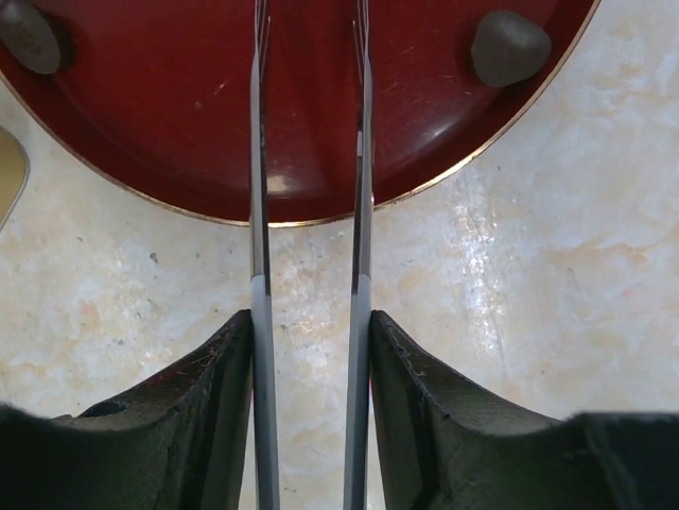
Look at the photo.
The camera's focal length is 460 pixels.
Out of the point at (638, 315) and the point at (238, 387), closest to the camera is the point at (238, 387).
Out of the point at (129, 294) and the point at (586, 38), closest to the camera is the point at (586, 38).
From where the picture was taken, the point at (306, 310) is about twenty-six centimetres away.
Measured from the camera, the point at (523, 218) is twenty-four centimetres away.
As far as I can tell, the point at (300, 244) is twenty-five centimetres from the camera.
